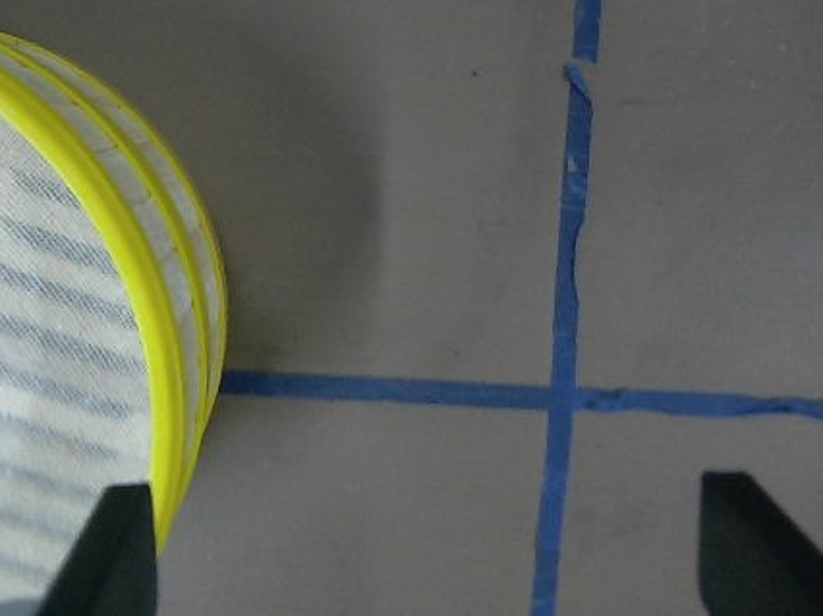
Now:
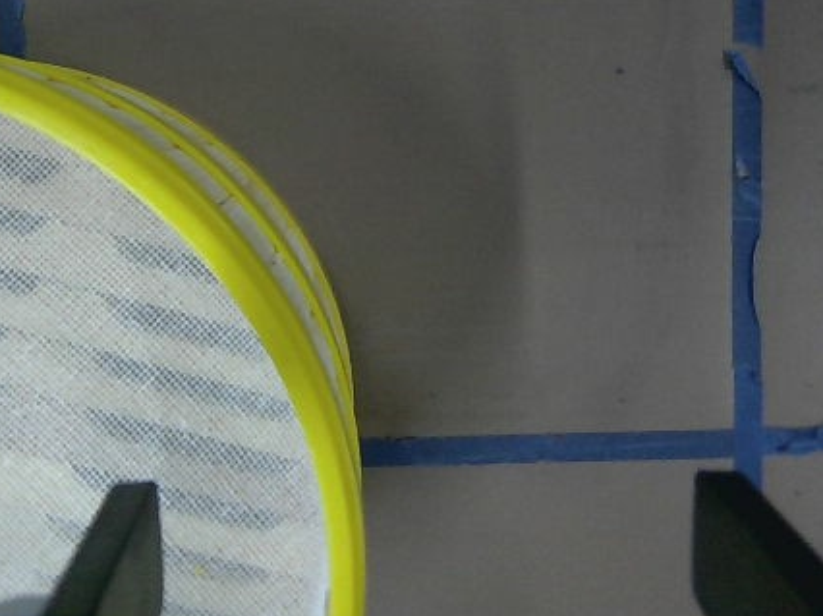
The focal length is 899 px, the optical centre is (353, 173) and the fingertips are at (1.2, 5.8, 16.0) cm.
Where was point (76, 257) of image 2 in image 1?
out of view
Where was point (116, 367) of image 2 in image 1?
[8, 276]
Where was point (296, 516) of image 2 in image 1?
[145, 408]
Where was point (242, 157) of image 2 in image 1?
[147, 121]
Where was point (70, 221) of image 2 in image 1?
out of view
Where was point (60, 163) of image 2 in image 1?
out of view
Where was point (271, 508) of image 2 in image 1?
[125, 401]
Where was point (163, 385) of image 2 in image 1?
[44, 293]
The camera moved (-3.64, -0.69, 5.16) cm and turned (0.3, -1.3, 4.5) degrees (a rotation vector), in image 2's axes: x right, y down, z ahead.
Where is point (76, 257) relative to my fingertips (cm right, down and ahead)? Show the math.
Same point in image 1: out of view, so can't triangulate
Estimated depth: about 21.3 cm
Right of the camera = (x - centre x) * depth / focal length = (76 - 353) * 21.3 / 899 = -6.6 cm
Down from the camera = (y - centre y) * depth / focal length = (257 - 173) * 21.3 / 899 = 2.0 cm
From the fingertips = (right, down, depth) - fingertips = (-6.6, 2.0, 21.3) - (1.2, 5.8, 16.0) = (-7.8, -3.8, 5.3) cm
Would the fingertips close on that exact spot? no
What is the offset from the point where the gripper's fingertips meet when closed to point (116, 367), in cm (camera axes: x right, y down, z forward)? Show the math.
Same point in image 1: (8, 276)
Lens distortion: small
With the camera's turn undone = (8, 276) rotated by (-0.3, 1.3, -4.5) degrees = (40, 306)
Parallax in x = 40 - 116 = -76 px
Pixels from centre = 40 - 353 = -313 px
Depth = (focal length * move right - pixels from centre * move ahead) / parallax = (899 * (-3.64) - (-313) * 5.16) / (-76) = (-3272.36 - (-1615.08)) / (-76) = -1657.28 / (-76) = 21.8 cm
Right of the camera = (x - centre x) * depth / focal length = (116 - 353) * 21.8 / 899 = -5.7 cm
Down from the camera = (y - centre y) * depth / focal length = (367 - 173) * 21.8 / 899 = 4.7 cm
From the fingertips = (right, down, depth) - fingertips = (-5.7, 4.7, 21.8) - (1.2, 5.8, 16.0) = (-6.9, -1.1, 5.8) cm
Would the fingertips close on that exact spot? no
